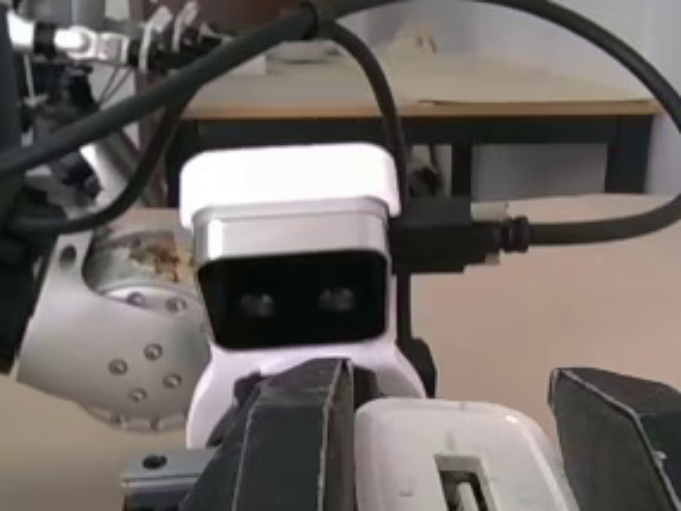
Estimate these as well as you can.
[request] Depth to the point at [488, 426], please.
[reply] about 10.2 centimeters
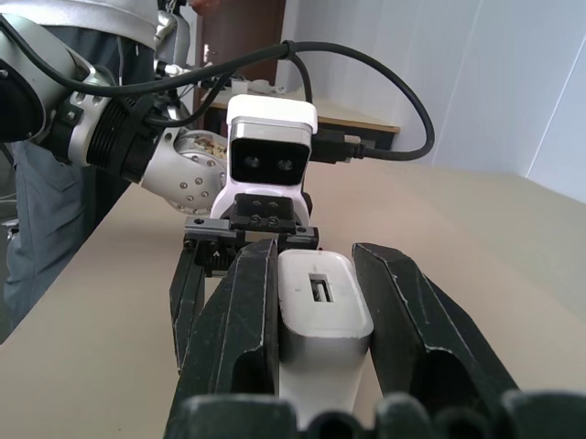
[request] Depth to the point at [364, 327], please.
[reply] about 8.0 centimeters
